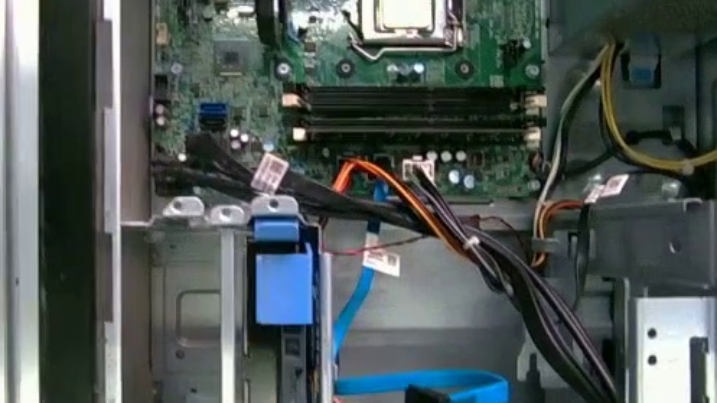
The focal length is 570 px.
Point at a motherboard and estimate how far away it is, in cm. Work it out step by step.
Location: (339, 22)
Edge pixels: (155, 41), (540, 41)
Apparent size = 540 - 155 = 385 px
Physical size ≈ 24.1 cm
Depth = focal length × physical size / apparent size = 570 × 24.1 / 385 = 35.7 cm
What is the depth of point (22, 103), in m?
0.37
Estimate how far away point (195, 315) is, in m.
0.37
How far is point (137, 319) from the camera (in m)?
0.33
